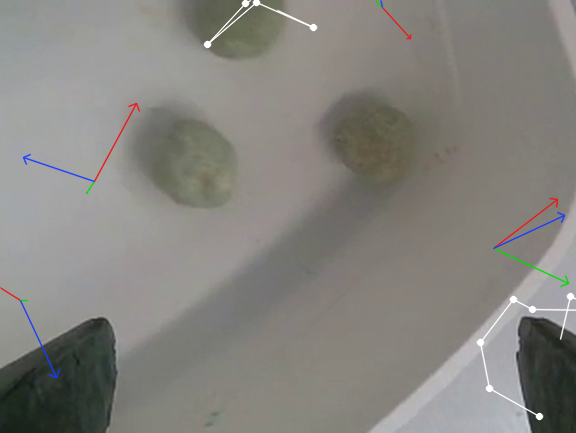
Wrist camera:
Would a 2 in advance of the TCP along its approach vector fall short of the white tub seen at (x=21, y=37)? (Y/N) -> Y.
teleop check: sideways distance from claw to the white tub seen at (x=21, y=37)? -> Left: 4.0 in.
